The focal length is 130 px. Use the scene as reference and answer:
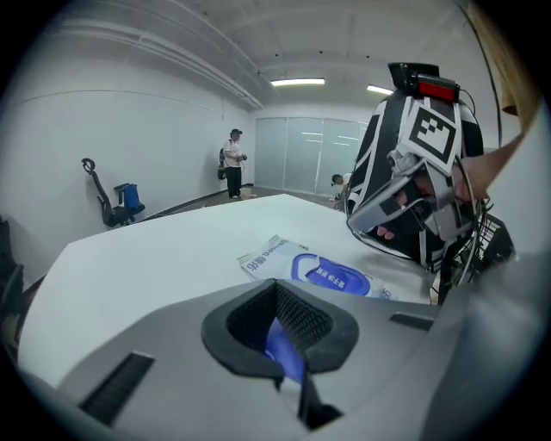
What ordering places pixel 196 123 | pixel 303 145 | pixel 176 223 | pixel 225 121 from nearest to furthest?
pixel 176 223
pixel 196 123
pixel 225 121
pixel 303 145

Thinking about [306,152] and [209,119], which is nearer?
[209,119]

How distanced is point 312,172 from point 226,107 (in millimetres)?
3066

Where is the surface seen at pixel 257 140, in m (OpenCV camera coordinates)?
(-0.552, -2.617, 3.975)

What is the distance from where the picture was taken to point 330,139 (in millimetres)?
3248

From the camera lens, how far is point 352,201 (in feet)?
1.003

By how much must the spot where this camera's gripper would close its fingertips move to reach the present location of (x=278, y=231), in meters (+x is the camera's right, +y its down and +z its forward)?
(0.002, -0.022, 0.203)

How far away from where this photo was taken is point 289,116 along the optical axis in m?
3.390

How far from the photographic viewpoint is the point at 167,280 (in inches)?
5.99

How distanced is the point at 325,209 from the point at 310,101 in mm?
4413

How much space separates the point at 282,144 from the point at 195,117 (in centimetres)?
258.4

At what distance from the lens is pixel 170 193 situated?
204.8cm

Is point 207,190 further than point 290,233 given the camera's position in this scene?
Yes

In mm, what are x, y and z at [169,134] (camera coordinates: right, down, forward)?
(-1855, -1480, 1678)

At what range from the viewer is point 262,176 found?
14.273ft

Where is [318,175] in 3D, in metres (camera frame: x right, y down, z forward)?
(1.331, -1.313, 3.723)

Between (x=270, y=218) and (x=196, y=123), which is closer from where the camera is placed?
(x=270, y=218)

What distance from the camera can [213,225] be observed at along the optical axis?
0.313 meters

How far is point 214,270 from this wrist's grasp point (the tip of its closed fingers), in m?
0.132

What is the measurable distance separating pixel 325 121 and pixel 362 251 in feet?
14.050

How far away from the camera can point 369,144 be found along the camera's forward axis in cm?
25.4

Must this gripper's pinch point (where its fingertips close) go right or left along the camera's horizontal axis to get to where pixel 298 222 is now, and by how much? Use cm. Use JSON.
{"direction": "right", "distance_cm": 6.0}

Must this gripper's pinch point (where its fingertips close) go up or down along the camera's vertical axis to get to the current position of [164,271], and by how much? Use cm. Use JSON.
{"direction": "down", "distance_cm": 3.3}

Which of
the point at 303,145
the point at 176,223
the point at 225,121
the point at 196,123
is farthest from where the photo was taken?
the point at 303,145

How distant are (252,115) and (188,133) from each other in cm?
266.7

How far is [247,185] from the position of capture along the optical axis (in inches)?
176.98

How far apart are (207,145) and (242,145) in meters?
1.414
